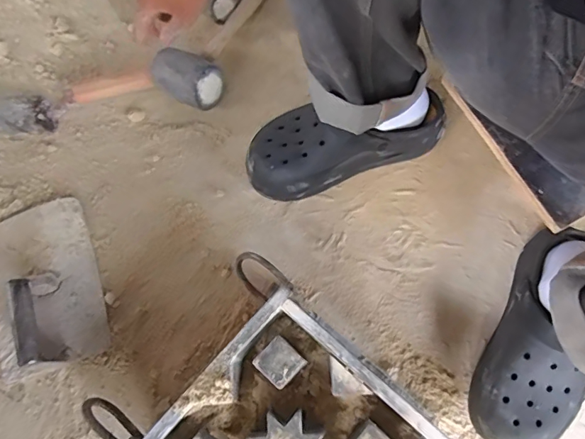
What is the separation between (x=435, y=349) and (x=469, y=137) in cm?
30.2

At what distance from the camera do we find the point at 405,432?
0.452 meters

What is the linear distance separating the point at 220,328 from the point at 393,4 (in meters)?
0.419

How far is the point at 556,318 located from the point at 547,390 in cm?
11.0

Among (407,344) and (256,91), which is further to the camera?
(256,91)

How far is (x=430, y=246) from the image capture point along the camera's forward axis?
584mm

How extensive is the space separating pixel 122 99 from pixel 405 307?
0.537 meters

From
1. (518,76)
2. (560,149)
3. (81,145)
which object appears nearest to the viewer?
(518,76)

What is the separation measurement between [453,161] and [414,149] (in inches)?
2.85

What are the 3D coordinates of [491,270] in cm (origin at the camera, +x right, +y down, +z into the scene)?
(26.4, 6.9, 56.8)

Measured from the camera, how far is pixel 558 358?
17.98 inches

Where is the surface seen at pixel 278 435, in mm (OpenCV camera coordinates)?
(-13, 211, 413)

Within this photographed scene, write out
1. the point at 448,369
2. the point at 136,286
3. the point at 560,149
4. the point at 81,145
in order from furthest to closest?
the point at 81,145, the point at 136,286, the point at 448,369, the point at 560,149

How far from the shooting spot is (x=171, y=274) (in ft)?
1.978

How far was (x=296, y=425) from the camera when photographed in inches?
16.39

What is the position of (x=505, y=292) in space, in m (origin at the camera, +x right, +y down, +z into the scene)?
(0.279, 0.097, 0.560)

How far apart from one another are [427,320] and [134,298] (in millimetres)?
391

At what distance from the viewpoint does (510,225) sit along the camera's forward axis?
0.584m

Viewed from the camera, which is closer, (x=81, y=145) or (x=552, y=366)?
(x=552, y=366)

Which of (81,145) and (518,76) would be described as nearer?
(518,76)

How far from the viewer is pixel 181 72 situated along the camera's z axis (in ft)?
2.155

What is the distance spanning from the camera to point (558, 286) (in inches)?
16.46

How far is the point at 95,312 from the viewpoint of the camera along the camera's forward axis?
1.926 feet
